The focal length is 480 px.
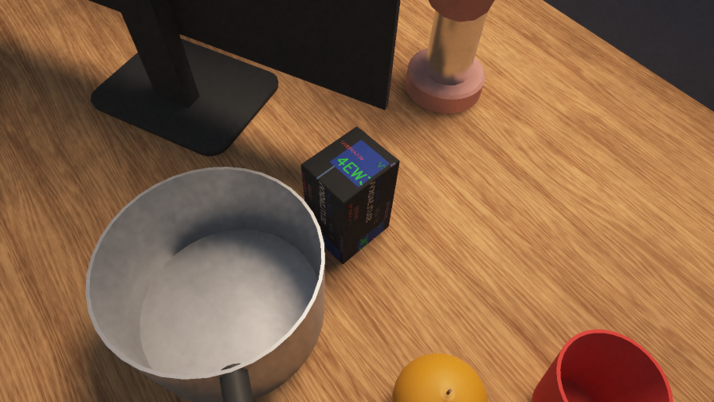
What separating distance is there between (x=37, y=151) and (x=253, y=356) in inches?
15.82

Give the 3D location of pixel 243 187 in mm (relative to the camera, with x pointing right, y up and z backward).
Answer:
(-116, 14, -489)

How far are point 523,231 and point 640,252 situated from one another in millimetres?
135

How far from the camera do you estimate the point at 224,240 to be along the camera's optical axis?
21.60 inches

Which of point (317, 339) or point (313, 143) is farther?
point (313, 143)

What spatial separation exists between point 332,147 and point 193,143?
23.9 cm

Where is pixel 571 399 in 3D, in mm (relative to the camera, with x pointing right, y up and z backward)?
(208, -192, -465)

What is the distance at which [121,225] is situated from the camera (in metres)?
0.441

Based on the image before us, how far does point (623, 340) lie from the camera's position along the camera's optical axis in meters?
0.403

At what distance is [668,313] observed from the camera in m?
0.521

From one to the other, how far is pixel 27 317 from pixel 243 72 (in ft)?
1.327

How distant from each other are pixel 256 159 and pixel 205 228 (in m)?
0.124

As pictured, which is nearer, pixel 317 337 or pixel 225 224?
pixel 317 337

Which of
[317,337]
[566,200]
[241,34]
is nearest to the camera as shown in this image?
[317,337]

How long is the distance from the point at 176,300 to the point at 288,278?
11.8 centimetres

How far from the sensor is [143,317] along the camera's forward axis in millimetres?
496

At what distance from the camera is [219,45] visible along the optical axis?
564mm

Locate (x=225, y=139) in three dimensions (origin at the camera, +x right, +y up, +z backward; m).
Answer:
(-0.172, 0.080, -0.625)

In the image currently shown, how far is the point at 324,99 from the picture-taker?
2.246 ft

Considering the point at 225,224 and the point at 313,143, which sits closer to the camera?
the point at 225,224

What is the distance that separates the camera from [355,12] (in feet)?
1.448

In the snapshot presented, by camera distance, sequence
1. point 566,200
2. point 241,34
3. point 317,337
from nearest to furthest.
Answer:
point 317,337
point 241,34
point 566,200

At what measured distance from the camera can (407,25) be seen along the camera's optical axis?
0.784 meters
